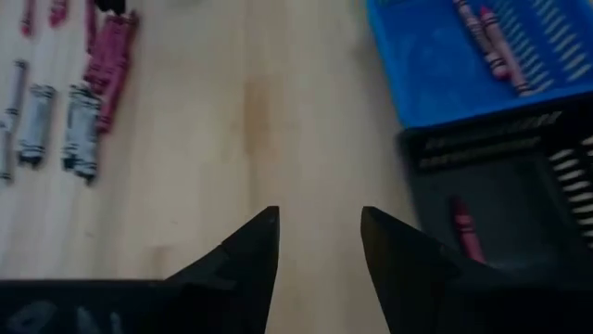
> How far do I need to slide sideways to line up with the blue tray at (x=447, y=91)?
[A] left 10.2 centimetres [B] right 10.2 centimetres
B
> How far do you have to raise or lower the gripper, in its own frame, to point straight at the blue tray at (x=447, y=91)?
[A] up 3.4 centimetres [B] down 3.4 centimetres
A
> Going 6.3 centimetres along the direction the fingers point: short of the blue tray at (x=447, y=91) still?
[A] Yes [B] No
A
